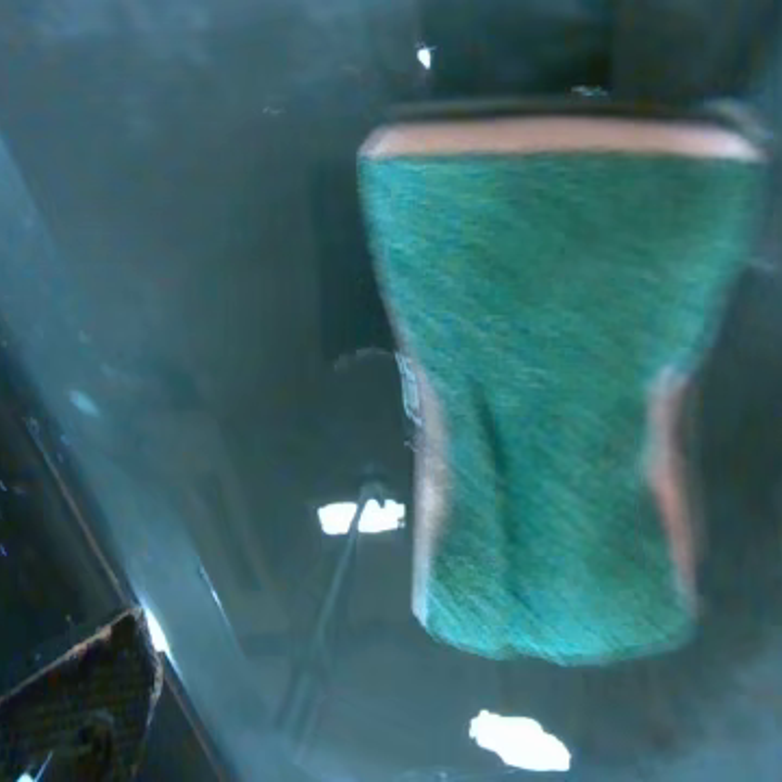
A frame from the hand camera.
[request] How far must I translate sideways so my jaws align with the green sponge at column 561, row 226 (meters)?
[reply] 0.010 to the right
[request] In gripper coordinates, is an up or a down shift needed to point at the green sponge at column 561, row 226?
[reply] up
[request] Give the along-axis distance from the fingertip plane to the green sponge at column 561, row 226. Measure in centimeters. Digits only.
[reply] 2.6
